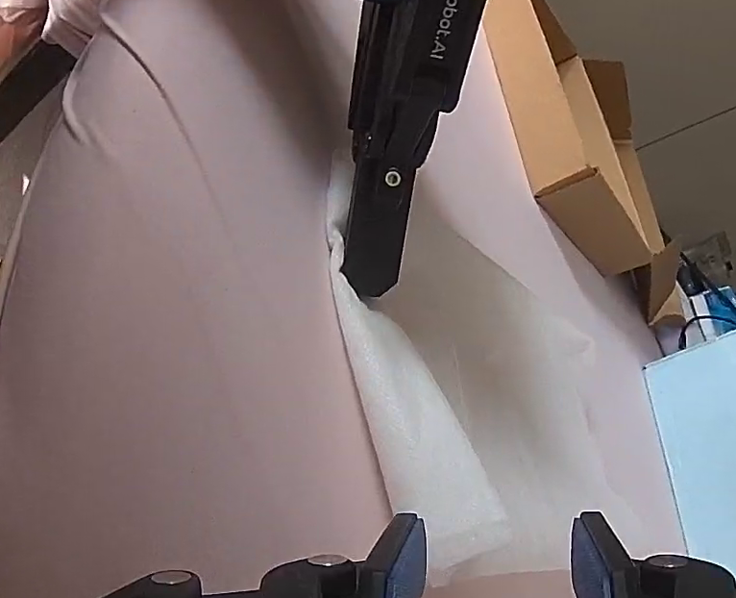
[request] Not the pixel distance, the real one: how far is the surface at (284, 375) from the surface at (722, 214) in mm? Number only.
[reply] 2802
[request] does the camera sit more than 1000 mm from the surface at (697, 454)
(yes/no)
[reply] No
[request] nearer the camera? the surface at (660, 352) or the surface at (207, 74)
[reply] surface at (207, 74)
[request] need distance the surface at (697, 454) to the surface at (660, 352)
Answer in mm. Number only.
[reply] 219
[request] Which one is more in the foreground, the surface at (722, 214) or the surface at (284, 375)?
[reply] surface at (284, 375)
